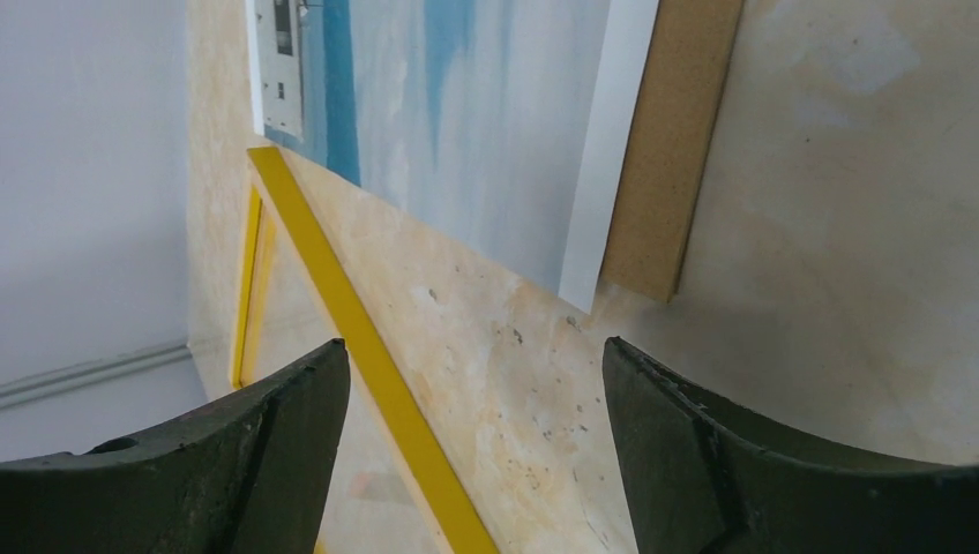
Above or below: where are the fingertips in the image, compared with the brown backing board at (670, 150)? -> below
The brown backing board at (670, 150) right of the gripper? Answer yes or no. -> yes
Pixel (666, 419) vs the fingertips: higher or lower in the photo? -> lower
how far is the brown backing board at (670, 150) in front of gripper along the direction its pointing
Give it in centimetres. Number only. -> 2.7
